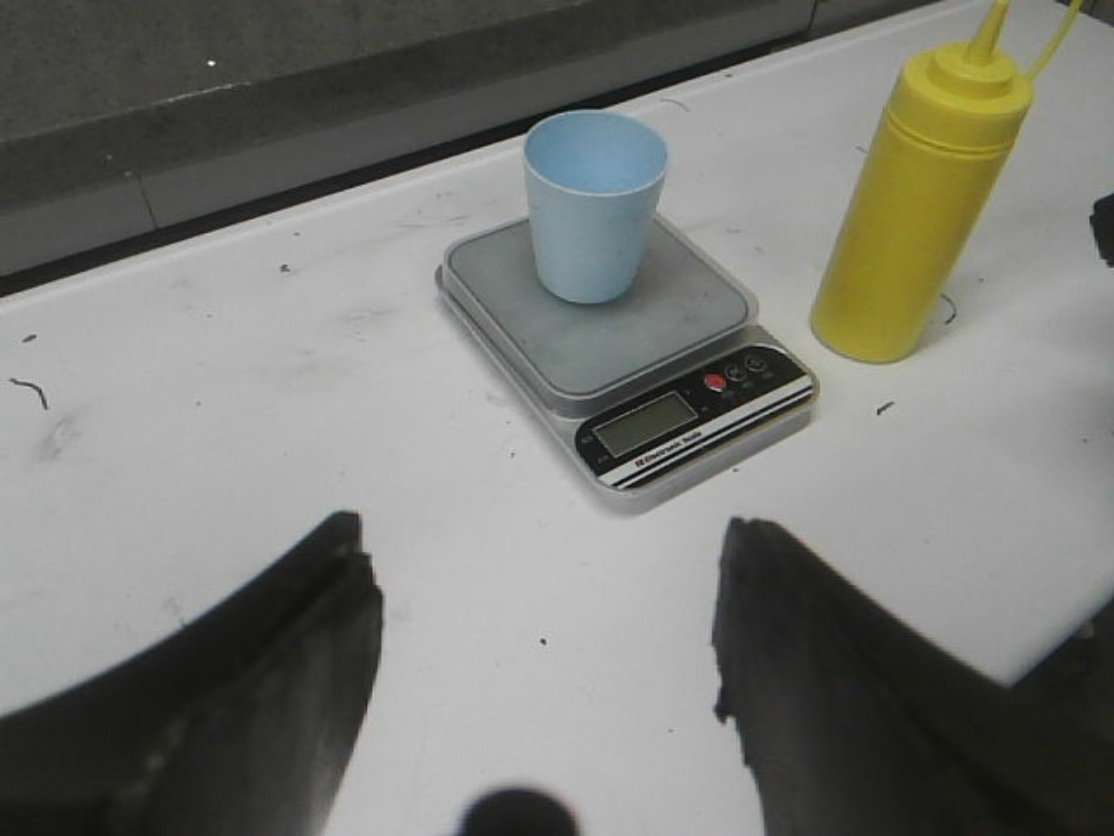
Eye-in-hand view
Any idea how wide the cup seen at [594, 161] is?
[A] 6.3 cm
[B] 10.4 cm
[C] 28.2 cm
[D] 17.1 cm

[A]

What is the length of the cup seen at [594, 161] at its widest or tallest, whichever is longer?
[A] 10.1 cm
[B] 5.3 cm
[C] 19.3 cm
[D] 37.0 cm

[A]

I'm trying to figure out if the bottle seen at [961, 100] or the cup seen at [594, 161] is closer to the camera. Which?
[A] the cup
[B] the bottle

[B]

